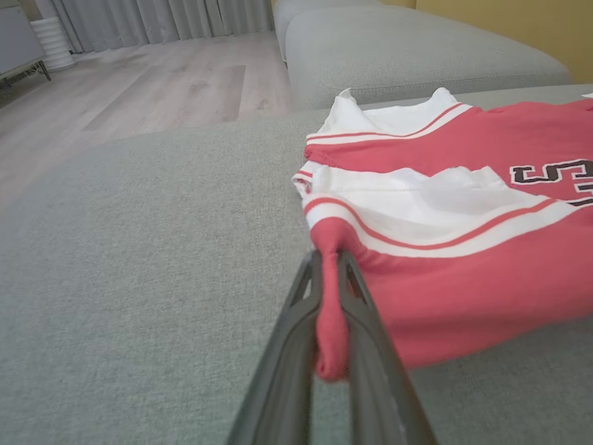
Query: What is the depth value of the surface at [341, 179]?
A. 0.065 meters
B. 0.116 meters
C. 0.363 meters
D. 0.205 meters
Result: D
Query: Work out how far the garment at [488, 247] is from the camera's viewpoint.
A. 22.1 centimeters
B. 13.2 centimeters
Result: B
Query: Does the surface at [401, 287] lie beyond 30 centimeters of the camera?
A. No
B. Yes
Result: A
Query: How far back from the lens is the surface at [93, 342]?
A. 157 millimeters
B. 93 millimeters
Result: A
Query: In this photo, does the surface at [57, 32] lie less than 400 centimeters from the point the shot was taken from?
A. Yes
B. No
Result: A
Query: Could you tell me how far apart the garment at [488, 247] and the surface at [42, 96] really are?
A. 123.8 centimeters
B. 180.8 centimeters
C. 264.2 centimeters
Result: C
